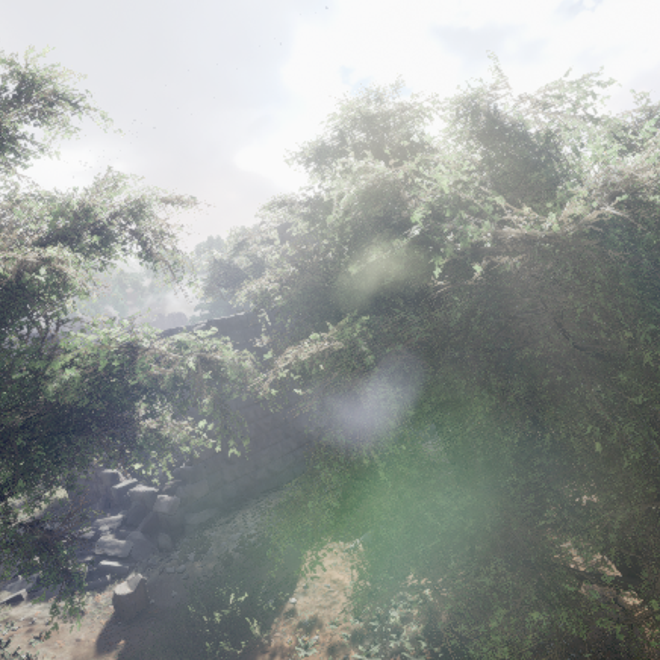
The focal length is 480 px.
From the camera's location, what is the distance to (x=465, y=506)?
5099 mm

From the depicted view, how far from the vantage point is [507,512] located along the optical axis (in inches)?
179

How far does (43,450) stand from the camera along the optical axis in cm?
432

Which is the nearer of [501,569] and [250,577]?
[501,569]

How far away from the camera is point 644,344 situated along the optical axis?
3017mm

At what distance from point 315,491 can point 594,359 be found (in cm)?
323

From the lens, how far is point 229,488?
12514 mm

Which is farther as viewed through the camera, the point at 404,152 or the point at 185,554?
the point at 185,554

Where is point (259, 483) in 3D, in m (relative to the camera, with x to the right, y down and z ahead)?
(-1.79, 4.11, 13.17)

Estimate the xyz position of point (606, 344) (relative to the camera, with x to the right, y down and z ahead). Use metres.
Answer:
(2.10, 0.11, 3.47)

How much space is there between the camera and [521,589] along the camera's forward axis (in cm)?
369

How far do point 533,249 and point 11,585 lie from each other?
12325 millimetres

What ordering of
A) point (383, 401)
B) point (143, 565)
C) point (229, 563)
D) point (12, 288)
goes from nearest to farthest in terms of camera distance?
point (383, 401), point (12, 288), point (229, 563), point (143, 565)

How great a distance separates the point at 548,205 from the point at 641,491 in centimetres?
244

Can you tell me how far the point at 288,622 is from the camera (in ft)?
26.8

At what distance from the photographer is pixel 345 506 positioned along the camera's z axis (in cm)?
502

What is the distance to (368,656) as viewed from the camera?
7.07 m

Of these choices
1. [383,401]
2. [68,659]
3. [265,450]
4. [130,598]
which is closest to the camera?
[383,401]

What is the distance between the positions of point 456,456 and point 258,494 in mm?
7946

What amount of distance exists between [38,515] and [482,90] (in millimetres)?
15528

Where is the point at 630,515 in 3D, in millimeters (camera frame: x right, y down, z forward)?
(2400, 1474, 3641)

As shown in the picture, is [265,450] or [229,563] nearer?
[229,563]

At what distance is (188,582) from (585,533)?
8418 millimetres
